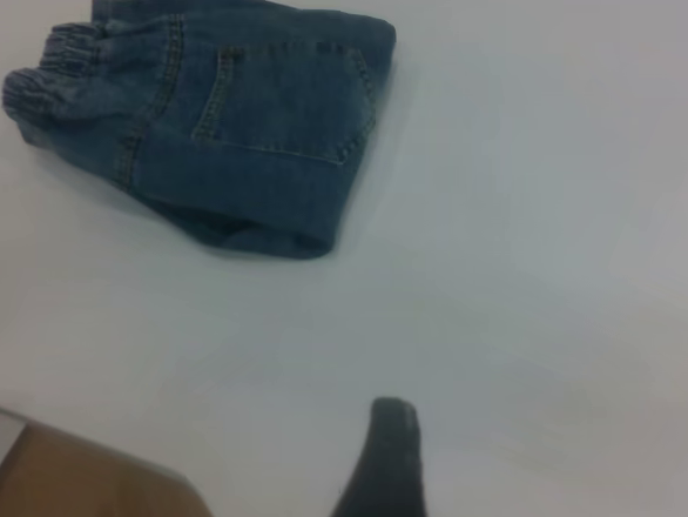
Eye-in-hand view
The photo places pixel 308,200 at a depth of 490 millimetres.
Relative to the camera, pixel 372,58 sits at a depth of 576 millimetres.
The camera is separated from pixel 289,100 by 526 millimetres.
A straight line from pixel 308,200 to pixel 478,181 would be 135 millimetres long.
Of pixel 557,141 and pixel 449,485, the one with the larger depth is pixel 557,141.
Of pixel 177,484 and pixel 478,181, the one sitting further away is pixel 478,181.
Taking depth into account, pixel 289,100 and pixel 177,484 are 277 millimetres apart.
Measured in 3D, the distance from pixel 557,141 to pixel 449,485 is 285 millimetres.
